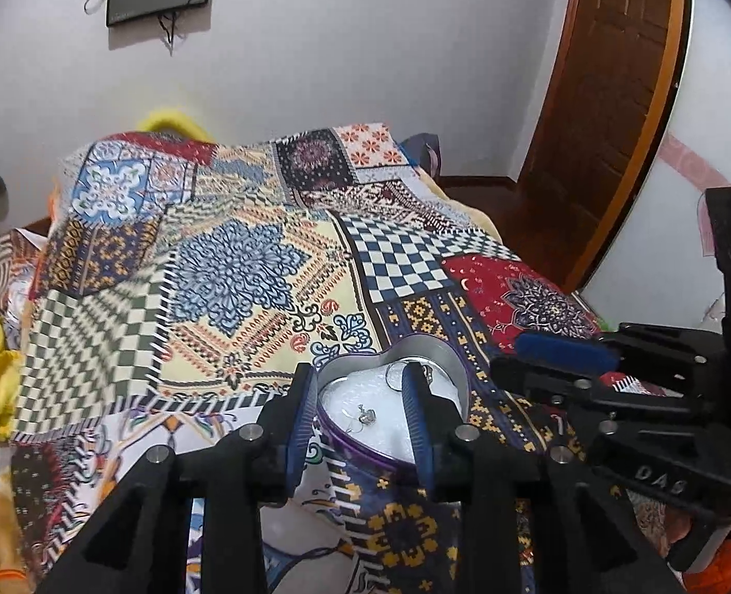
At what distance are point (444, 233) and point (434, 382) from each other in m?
0.285

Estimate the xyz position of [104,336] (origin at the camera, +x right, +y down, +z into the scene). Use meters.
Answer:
(-0.243, 0.038, 0.221)

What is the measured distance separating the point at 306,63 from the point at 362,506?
139.9cm

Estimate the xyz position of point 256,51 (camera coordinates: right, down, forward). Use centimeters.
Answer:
(-42.0, -94.9, 90.4)

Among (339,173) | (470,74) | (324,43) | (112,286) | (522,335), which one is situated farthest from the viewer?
(470,74)

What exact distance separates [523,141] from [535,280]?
6.482 ft

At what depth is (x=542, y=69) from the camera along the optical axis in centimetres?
138.6

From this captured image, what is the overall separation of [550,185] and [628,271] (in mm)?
1051

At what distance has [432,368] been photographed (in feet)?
0.685

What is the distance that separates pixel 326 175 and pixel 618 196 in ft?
3.256

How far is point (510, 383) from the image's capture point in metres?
0.133

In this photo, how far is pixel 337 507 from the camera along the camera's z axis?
15.4cm

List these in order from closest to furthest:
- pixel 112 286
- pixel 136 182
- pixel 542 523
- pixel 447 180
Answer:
pixel 542 523
pixel 112 286
pixel 136 182
pixel 447 180

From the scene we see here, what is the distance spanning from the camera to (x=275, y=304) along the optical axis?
0.248 metres

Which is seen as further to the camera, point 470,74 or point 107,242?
point 470,74

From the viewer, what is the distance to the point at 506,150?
71.41 inches

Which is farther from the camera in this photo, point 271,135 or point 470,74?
point 470,74

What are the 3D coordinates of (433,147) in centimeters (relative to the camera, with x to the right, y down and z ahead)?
(30.6, -66.9, 130.0)

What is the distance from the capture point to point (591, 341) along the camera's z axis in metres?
0.133

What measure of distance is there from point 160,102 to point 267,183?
87.7 centimetres

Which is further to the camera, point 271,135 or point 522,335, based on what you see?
point 271,135

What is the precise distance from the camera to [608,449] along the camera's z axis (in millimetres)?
72

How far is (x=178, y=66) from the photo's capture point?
0.806 meters
